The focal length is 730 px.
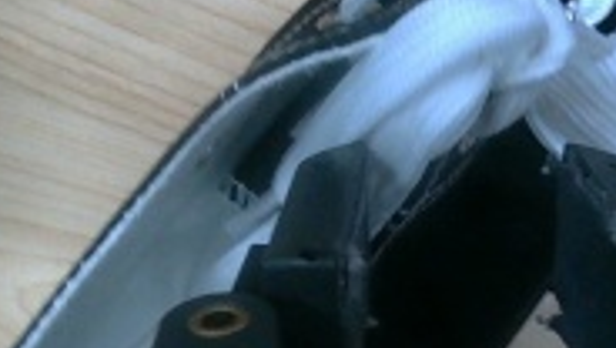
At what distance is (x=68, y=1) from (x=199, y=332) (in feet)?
0.504

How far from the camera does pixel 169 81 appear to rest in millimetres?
194

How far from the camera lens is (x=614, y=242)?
0.081 meters

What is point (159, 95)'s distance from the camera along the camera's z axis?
0.634 ft

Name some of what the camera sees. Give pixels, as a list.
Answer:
- white laces [487,45]

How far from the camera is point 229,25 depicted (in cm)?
19.9

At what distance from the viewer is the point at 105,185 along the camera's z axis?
0.186 metres

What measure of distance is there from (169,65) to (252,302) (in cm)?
13.0

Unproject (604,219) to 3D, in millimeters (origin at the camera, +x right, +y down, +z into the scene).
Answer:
(36, 5, 84)

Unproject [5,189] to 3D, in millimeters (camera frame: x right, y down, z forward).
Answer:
(-73, 4, 187)

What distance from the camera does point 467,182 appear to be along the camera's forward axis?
0.482ft

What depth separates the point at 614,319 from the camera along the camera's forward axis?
8.0 centimetres

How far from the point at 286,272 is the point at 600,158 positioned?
50 mm

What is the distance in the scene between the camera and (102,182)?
18.6 centimetres

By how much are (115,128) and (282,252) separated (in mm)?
123
